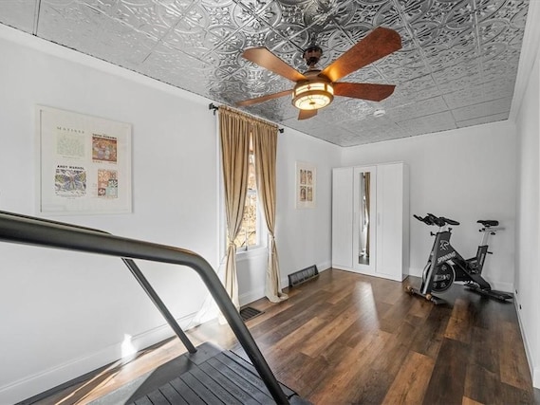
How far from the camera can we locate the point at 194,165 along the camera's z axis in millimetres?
2852

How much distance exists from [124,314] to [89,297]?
1.19ft

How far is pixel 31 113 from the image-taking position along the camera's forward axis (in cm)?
183

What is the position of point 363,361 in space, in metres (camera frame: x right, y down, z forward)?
(0.80, 1.38, 2.29)

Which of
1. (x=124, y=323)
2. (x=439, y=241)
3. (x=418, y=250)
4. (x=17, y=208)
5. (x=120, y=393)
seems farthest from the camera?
(x=418, y=250)

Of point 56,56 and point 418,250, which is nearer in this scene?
point 56,56

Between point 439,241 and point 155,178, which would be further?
point 439,241

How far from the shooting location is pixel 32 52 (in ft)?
5.99

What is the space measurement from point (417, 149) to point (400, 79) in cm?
252

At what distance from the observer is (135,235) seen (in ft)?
7.78

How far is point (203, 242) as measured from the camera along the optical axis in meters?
2.96

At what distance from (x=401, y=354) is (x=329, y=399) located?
0.94 meters

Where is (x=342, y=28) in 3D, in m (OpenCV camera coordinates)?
(0.50, -1.23, 1.85)

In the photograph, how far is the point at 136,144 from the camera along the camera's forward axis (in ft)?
7.85

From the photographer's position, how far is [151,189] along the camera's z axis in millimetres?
2491

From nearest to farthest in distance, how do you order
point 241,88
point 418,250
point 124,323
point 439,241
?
point 124,323
point 241,88
point 439,241
point 418,250

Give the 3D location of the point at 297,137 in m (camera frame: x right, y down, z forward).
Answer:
(0.45, -1.11, 4.40)

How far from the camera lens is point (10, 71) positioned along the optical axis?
174cm

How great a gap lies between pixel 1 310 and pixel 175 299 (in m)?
1.33

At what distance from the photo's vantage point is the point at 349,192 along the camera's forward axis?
505 cm

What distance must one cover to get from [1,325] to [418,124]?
525 cm

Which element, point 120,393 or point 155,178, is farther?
point 155,178

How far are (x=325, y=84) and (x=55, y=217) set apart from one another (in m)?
2.26
